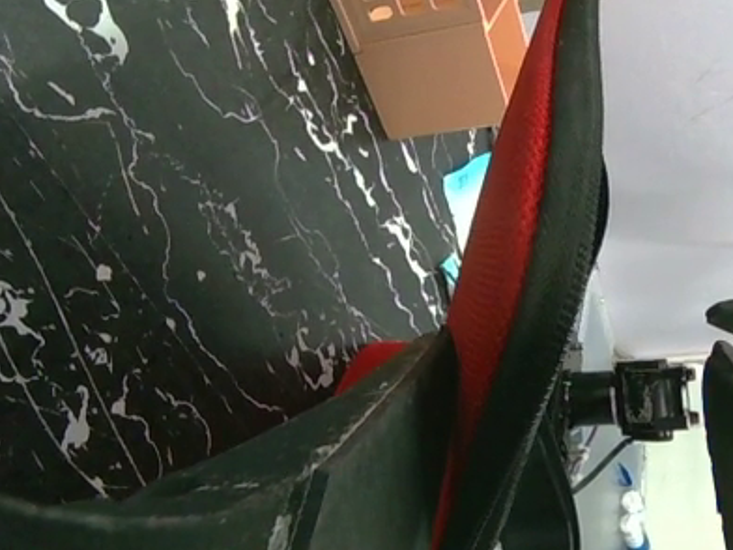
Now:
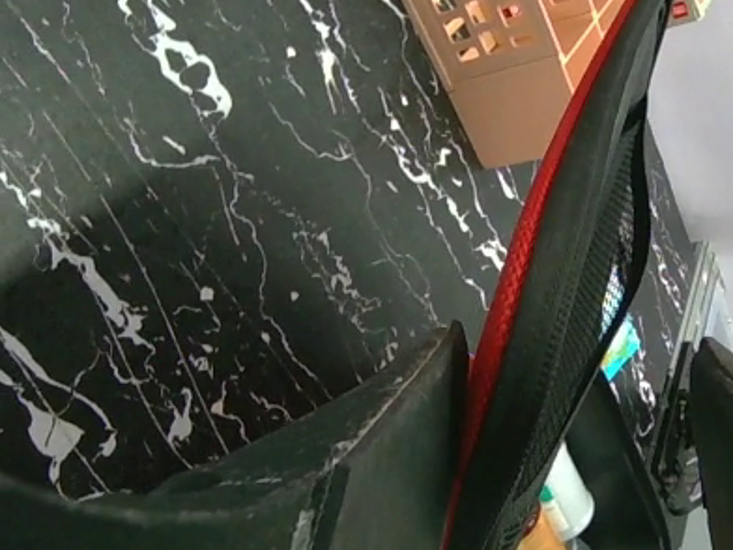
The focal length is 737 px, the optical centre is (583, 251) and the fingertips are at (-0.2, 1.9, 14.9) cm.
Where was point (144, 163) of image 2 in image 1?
[26, 113]
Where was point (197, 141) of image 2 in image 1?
[88, 90]
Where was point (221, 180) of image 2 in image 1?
[117, 138]
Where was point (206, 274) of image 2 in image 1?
[102, 249]
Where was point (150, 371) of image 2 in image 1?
[39, 366]
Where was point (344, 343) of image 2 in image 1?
[255, 328]
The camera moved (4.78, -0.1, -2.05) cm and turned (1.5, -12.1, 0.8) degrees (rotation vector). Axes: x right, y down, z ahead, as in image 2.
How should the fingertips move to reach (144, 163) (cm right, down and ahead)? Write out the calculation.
In image 1: (26, 113)
Lens distortion: small
Corrected for the turn = (26, 113) rotated by (-1.5, 12.1, -0.8) degrees = (240, 154)
Disparity in x = 240 - 144 = 96 px
Pixels from centre = 240 - 583 = -343 px
Depth = (focal length * move right - pixels from centre * move ahead) / disparity = (737 * 4.78 - (-343) * (-2.05)) / 96 = (3522.86 - 703.15) / 96 = 2819.71 / 96 = 29.4 cm
Right of the camera: about -17.7 cm
Down from the camera: about -3.6 cm
From the fingertips = (right, down, depth) - fingertips = (-17.7, -3.6, 29.4) - (-0.2, 1.9, 14.9) = (-17.5, -5.5, 14.5) cm
Between the fingers? no
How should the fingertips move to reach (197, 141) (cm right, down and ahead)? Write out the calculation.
In image 1: (88, 90)
Lens distortion: small
Corrected for the turn = (88, 90) rotated by (-1.5, 12.1, -0.8) degrees = (288, 131)
Disparity in x = 288 - 197 = 91 px
Pixels from centre = 288 - 583 = -295 px
Depth = (focal length * move right - pixels from centre * move ahead) / disparity = (737 * 4.78 - (-295) * (-2.05)) / 91 = (3522.86 - 604.75) / 91 = 2918.11 / 91 = 32.1 cm
Right of the camera: about -17.0 cm
Down from the camera: about -4.9 cm
From the fingertips = (right, down, depth) - fingertips = (-17.0, -4.9, 32.1) - (-0.2, 1.9, 14.9) = (-16.8, -6.8, 17.2) cm
Between the fingers? no
